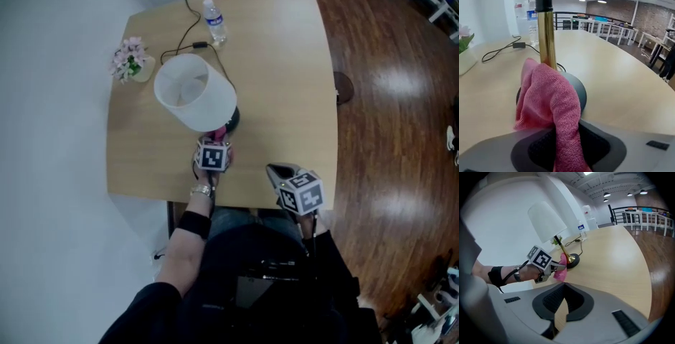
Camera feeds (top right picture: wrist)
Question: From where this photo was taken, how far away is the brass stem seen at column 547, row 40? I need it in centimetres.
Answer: 8.7 cm.

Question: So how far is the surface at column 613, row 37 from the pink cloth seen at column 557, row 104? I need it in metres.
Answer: 5.113 m.

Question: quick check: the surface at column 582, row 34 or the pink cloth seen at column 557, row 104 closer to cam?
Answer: The pink cloth seen at column 557, row 104.

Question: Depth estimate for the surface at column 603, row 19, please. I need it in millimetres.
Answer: 2530 mm.

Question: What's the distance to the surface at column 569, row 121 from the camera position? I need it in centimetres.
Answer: 8.7 cm.

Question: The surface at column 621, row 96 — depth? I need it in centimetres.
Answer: 18.2 cm.

